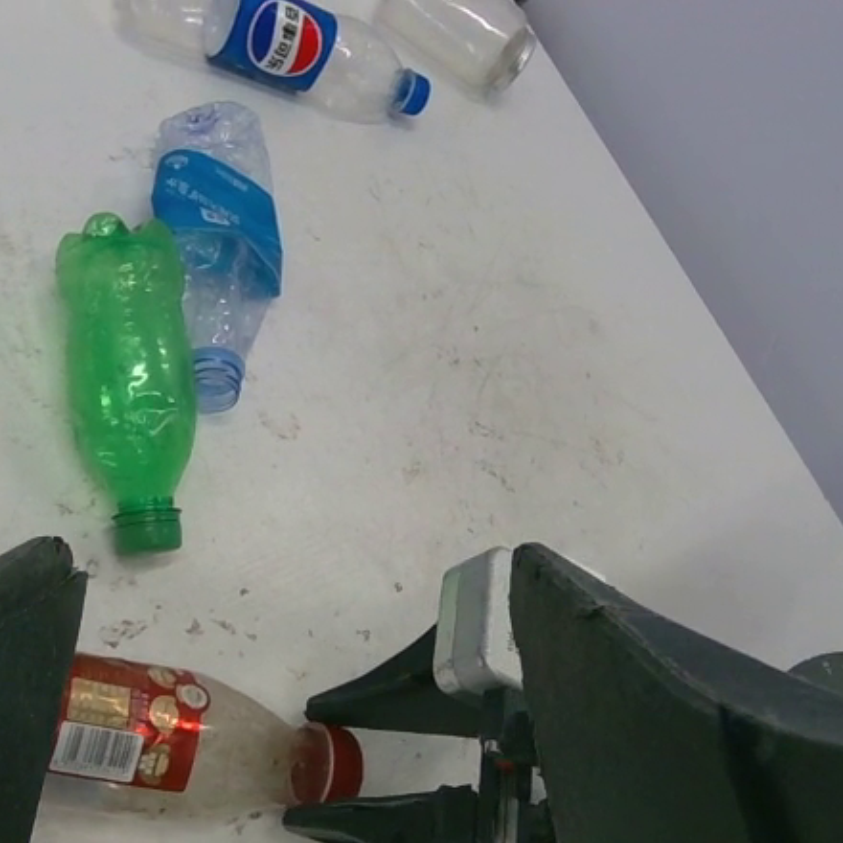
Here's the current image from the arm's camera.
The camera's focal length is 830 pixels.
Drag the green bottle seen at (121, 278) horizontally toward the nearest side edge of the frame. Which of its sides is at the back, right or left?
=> right
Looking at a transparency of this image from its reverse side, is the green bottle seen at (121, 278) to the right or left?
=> right
